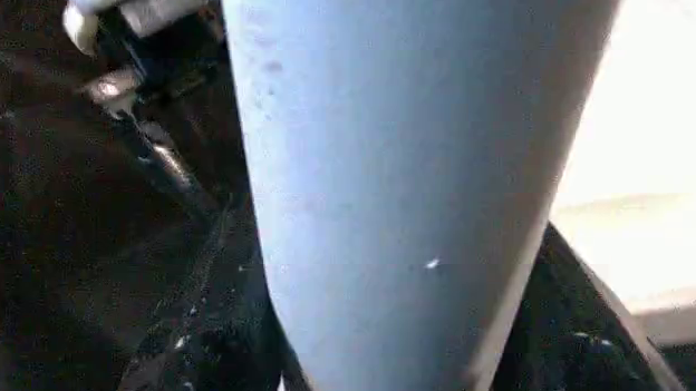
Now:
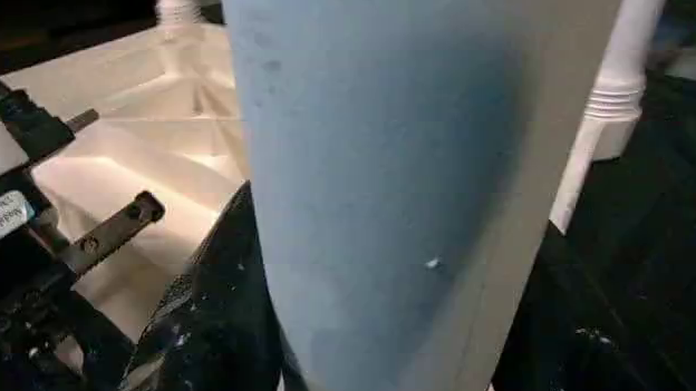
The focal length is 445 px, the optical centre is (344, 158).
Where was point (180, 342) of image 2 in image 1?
on the gripper
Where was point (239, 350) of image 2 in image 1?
on the gripper
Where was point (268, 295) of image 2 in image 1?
on the gripper
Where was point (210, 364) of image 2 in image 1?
on the gripper
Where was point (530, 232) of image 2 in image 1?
on the gripper
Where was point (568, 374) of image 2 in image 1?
on the gripper
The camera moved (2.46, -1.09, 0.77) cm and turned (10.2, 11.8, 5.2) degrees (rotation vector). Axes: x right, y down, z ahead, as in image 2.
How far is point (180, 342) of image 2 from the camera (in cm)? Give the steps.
In image 1: it moves with the camera, so can't triangulate
Depth ≈ 6.0 cm
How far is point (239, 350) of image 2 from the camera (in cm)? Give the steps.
In image 1: it moves with the camera, so can't triangulate
Depth ≈ 6.4 cm
